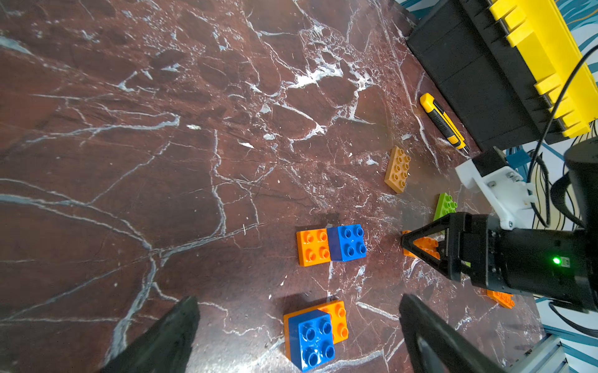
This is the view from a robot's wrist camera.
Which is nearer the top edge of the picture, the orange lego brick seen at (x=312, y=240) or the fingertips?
the orange lego brick seen at (x=312, y=240)
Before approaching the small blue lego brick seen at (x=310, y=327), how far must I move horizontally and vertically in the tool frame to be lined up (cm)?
right by 1.0 cm, down by 8.2 cm
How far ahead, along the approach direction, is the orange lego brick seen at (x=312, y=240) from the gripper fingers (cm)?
10.0 cm
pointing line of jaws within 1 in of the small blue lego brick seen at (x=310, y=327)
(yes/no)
no
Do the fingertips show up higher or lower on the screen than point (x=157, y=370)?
higher
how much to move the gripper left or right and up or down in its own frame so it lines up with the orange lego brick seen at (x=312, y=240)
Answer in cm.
right by 1.5 cm, down by 5.1 cm
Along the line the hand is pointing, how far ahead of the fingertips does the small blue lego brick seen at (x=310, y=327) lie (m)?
0.039 m
